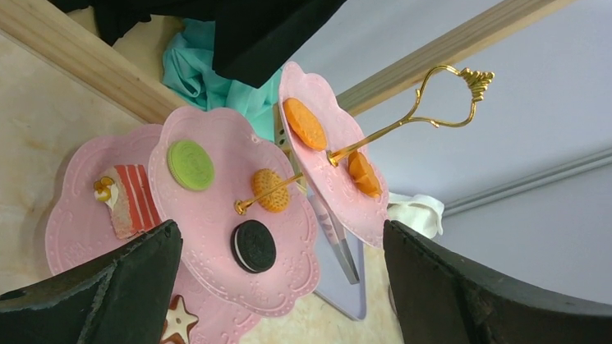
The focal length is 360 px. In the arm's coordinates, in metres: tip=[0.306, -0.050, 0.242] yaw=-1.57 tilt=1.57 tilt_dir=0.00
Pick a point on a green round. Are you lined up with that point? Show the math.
Green round: at (191, 168)
Spot straight below the gripper: (52, 335)
Offset right in the picture ~ 0.019 m
Offset up in the picture ~ 0.113 m
Picture right, in the arm's axes = (cos(yaw), sin(yaw)) = (cos(-1.57), sin(-1.57)) = (0.001, -1.000)
Picture up, in the arm's axes = (-sin(yaw), cos(yaw)) = (1.000, 0.001)
Move = offset right * picture right + offset up * picture up = 0.019 * (0.001, -1.000) + 0.113 * (1.000, 0.001) = (0.113, -0.019) m
Target = tip + move = (0.306, -0.050) + (0.113, -0.019) = (0.419, -0.069) m
Distance to move = sqrt(0.113**2 + (-0.019)**2) = 0.115 m
Lined up (within 0.02 m)? 0.115 >= 0.02, so no
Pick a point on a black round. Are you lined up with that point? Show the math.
Black round: at (252, 238)
Spot straight below the gripper: (52, 335)
Offset right in the picture ~ 0.087 m
Offset up in the picture ~ 0.077 m
Picture right, in the arm's axes = (cos(yaw), sin(yaw)) = (cos(-1.57), sin(-1.57)) = (0.001, -1.000)
Picture up, in the arm's axes = (-sin(yaw), cos(yaw)) = (1.000, 0.001)
Move = offset right * picture right + offset up * picture up = 0.087 * (0.001, -1.000) + 0.077 * (1.000, 0.001) = (0.077, -0.087) m
Target = tip + move = (0.306, -0.050) + (0.077, -0.087) = (0.383, -0.137) m
Distance to move = sqrt(0.077**2 + (-0.087)**2) = 0.116 m
Lined up (within 0.02 m)? 0.116 >= 0.02, so no
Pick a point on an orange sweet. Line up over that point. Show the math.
Orange sweet: at (305, 124)
Spot straight below the gripper: (52, 335)
Offset right in the picture ~ 0.036 m
Offset up in the picture ~ 0.104 m
Picture right, in the arm's axes = (cos(yaw), sin(yaw)) = (cos(-1.57), sin(-1.57)) = (0.001, -1.000)
Picture up, in the arm's axes = (-sin(yaw), cos(yaw)) = (1.000, 0.001)
Move = offset right * picture right + offset up * picture up = 0.036 * (0.001, -1.000) + 0.104 * (1.000, 0.001) = (0.104, -0.036) m
Target = tip + move = (0.306, -0.050) + (0.104, -0.036) = (0.410, -0.086) m
Distance to move = sqrt(0.104**2 + (-0.036)**2) = 0.110 m
Lined up before moving (within 0.02 m)? 0.110 >= 0.02, so no
